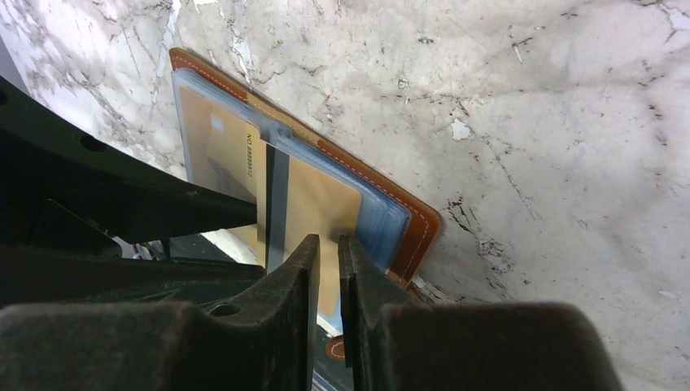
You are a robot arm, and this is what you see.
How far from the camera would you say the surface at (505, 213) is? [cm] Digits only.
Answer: 10.6
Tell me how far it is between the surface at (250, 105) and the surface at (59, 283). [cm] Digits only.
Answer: 9.5
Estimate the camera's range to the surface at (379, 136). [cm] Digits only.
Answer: 12.4
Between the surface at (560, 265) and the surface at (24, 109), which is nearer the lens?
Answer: surface at (560, 265)
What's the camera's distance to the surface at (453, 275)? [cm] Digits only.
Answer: 13.1
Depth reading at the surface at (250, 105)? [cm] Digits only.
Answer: 15.5
